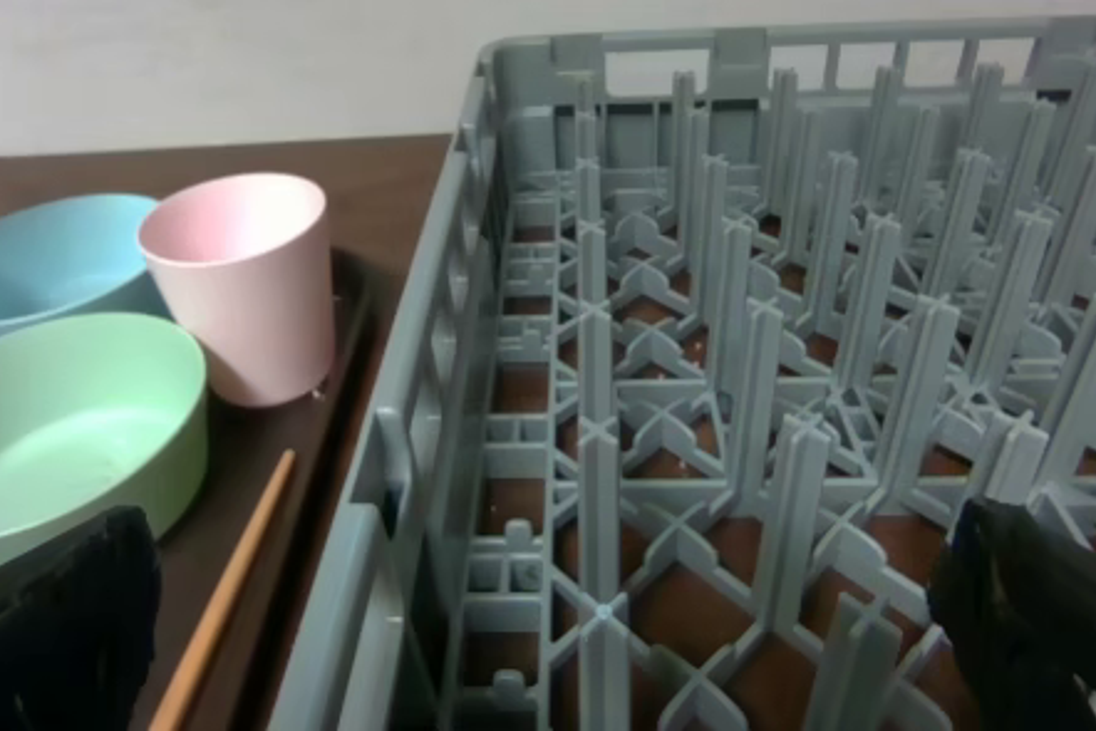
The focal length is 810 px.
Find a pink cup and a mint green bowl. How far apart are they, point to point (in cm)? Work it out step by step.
Pink cup: pixel (236, 231), depth ≈ 36.1 cm
Mint green bowl: pixel (50, 432), depth ≈ 33.6 cm
Gap in the image plane ≈ 11.0 cm
Depth gap = 36.1 - 33.6 = 2.5 cm
Distance = sqrt(gap in the image plane^2 + depth gap^2) = sqrt(11.0^2 + 2.5^2) = 11.3 cm
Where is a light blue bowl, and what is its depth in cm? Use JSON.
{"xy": [50, 263], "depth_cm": 42.7}
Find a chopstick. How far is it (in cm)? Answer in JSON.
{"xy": [214, 618], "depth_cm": 26.1}
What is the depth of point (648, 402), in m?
0.32
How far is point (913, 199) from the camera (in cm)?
41.6
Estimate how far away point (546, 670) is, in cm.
23.4
